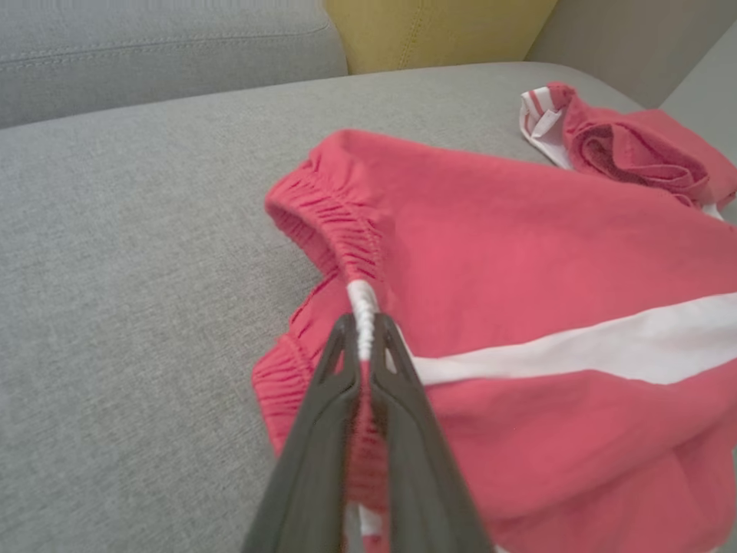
* **more distant: the point at (170, 70) or the point at (599, 333):** The point at (170, 70).
* **3D distance between the point at (599, 333) and the point at (300, 266):** 12.6 cm.
* **real distance the point at (564, 222) to the point at (601, 298):** 3.6 cm.
* **depth of the point at (138, 292):** 14.5 cm.
* **spatial distance the point at (138, 292) to the point at (355, 22):** 49.6 cm.
* **viewer distance to the point at (300, 266):** 17.1 cm.
* **the point at (564, 222) z distance from camera:** 16.5 cm.
* **depth reading for the point at (355, 22):** 49.9 cm.
